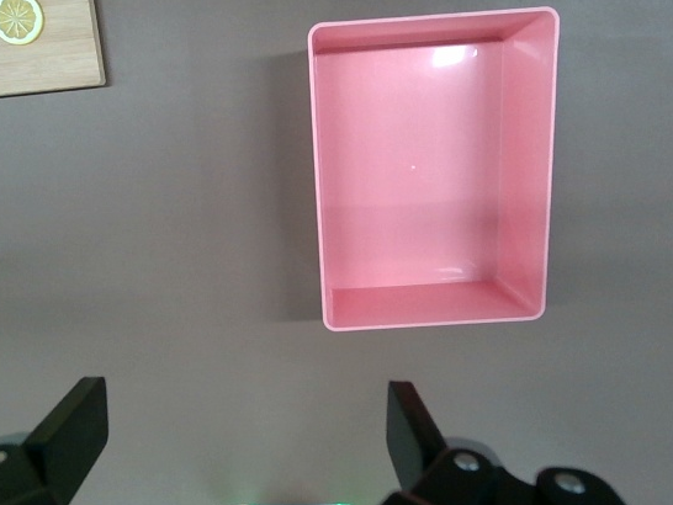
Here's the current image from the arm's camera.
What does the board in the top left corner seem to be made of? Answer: It seems to be made of light-coloured wood.
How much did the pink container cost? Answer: I can't tell its price from the photo.
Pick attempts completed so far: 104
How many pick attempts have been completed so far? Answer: 104 pick attempts
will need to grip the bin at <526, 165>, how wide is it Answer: 0.259 m
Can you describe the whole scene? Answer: An empty pink rectangular container sits on a plain grey surface. In the top left corner, part of a light board is visible with what looks like a lemon slice or a picture of one. Two black gripper fingers reach in from the bottom of the view.
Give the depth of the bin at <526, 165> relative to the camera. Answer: 0.529 m
